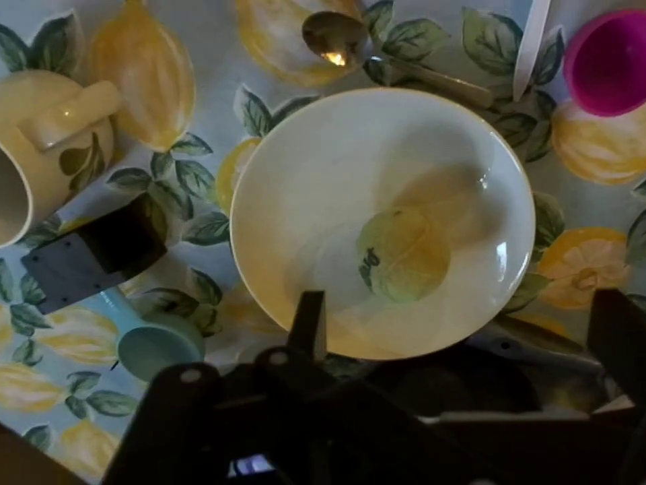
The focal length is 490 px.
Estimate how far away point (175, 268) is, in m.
0.40
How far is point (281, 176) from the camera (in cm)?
34.4
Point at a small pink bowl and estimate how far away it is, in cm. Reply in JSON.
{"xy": [618, 62], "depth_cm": 30.5}
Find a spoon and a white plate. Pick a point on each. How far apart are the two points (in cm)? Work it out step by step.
Spoon: pixel (336, 38), depth ≈ 29.7 cm
White plate: pixel (310, 162), depth ≈ 34.1 cm
Offset across the image ≈ 7.0 cm
Depth offset = 34.1 - 29.7 = 4.4 cm
Straight-line distance = sqrt(offset across the image^2 + depth offset^2) = sqrt(7.0^2 + 4.4^2) = 8.3 cm
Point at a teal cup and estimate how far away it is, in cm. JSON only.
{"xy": [159, 349], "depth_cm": 40.9}
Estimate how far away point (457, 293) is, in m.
0.39
